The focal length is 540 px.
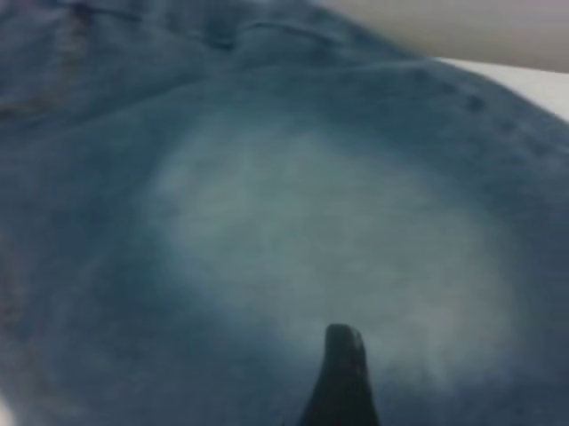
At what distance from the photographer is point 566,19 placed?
0.337 m

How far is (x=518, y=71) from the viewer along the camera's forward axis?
30.3cm

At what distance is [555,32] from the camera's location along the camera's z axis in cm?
33.4

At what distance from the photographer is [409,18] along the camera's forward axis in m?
0.369

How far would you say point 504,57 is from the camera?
0.333 m

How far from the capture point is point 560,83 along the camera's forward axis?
292 mm

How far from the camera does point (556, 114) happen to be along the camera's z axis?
28.4 cm

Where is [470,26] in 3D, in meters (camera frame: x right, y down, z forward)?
(0.125, -0.126, 0.357)

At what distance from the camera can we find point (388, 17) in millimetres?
371

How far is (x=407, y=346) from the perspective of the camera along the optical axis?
0.223m
